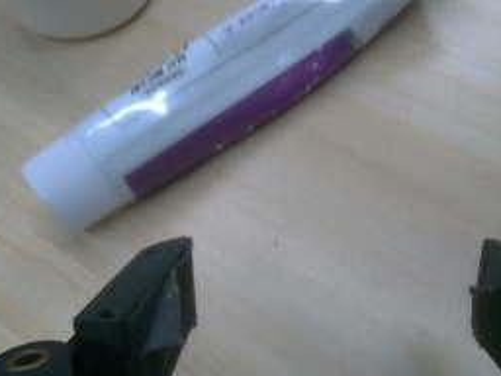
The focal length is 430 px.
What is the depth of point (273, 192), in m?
0.155
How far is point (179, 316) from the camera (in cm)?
8.7
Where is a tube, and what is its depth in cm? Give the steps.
Pixel: (214, 93)
Edges: (188, 45), (246, 132)
Span in pixels = √((246 − 188)² + (132 − 45)²) = 105 px
Physical span ≈ 3.5 cm
Distance from the camera = focal length × physical span / span in pixels = 430 × 3.5 / 105 = 14.3 cm
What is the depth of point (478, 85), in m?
0.170
